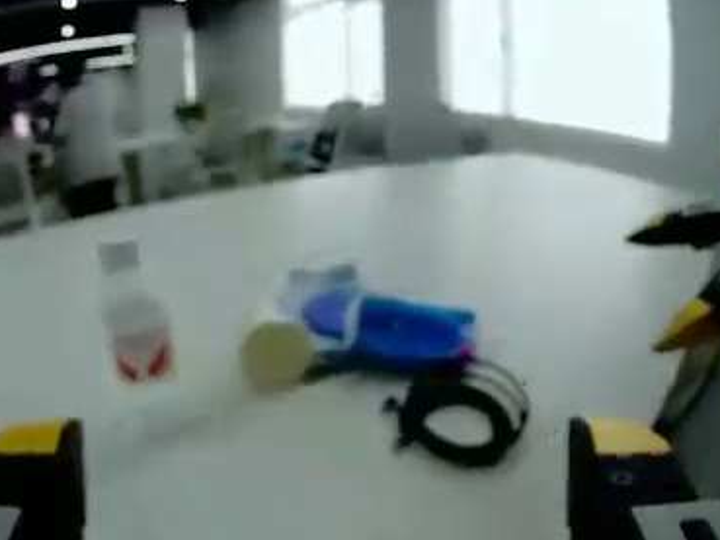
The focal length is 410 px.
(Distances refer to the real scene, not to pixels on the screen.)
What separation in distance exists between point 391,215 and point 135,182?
2.734 metres

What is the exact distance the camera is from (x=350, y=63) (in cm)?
365.1

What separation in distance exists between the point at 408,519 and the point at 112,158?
275.3cm

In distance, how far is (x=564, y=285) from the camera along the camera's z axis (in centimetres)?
60.9

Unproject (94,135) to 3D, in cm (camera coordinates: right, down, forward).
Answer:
(-165.0, -83.9, 211.6)

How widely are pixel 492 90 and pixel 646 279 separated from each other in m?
2.428

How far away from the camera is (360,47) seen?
137.44 inches

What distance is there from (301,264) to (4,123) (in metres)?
3.054

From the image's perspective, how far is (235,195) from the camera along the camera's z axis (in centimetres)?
115.1

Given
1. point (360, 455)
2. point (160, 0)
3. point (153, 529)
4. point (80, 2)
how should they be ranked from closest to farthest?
point (153, 529), point (360, 455), point (80, 2), point (160, 0)

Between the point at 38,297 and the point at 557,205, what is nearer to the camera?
the point at 38,297

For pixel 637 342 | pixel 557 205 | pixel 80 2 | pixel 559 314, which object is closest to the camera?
pixel 637 342

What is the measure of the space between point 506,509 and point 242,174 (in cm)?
321.2

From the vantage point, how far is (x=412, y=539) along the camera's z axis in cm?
24.2

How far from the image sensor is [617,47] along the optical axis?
6.069ft

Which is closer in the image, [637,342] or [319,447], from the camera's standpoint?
[319,447]

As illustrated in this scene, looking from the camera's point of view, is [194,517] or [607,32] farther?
[607,32]

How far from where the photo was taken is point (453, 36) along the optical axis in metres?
2.724

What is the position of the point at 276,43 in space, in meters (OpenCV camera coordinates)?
(-0.974, -2.752, 4.444)

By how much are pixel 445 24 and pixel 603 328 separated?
2.991 metres

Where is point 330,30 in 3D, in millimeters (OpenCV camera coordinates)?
(-251, -2425, 3703)

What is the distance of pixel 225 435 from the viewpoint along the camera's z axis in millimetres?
330

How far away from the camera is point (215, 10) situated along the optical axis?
543.5 centimetres
